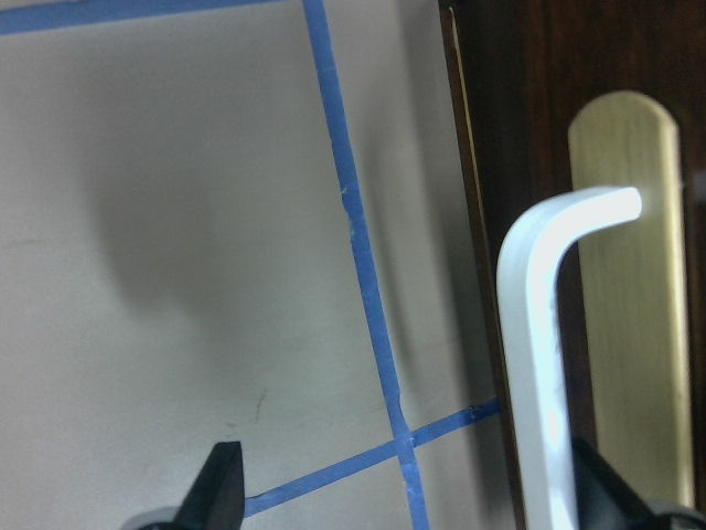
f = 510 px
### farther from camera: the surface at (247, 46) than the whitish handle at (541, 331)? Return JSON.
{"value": true}

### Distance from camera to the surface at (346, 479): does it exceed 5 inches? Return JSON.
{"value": true}

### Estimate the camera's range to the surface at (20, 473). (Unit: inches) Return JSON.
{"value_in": 9.0}

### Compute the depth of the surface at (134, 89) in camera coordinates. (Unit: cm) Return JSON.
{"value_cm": 22.1}

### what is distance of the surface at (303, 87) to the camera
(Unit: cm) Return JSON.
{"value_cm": 24.5}

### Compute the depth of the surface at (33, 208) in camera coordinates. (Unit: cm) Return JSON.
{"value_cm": 21.6}

